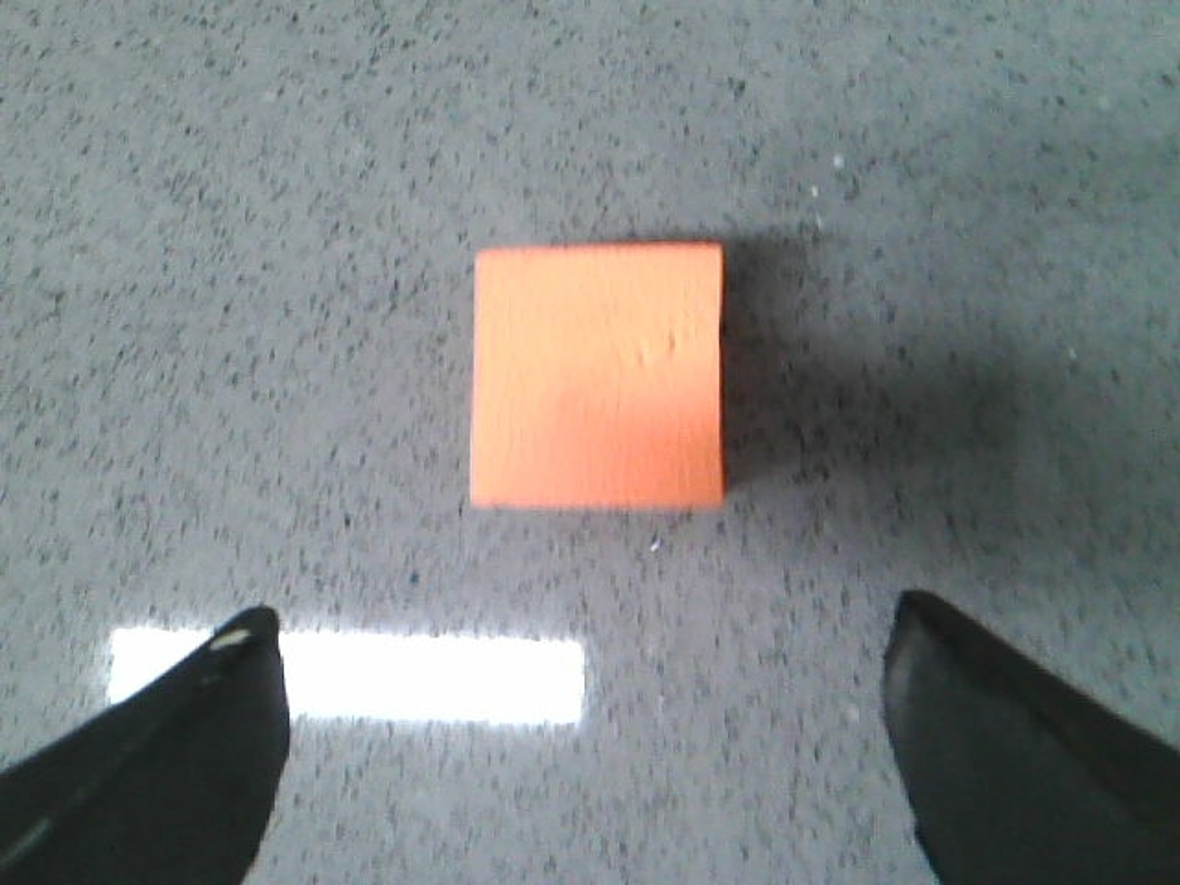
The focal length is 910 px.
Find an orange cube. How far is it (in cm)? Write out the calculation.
Location: (596, 404)
Edge pixels: (597, 246), (597, 507)
Size in pixels = 507 - 246 = 261 px
Real size: about 6.3 cm
Depth = focal length * real size / size in pixels = 910 * 6.3 / 261 = 22.0 cm
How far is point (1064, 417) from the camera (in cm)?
26.2
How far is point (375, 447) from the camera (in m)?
0.282
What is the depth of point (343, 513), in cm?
28.1
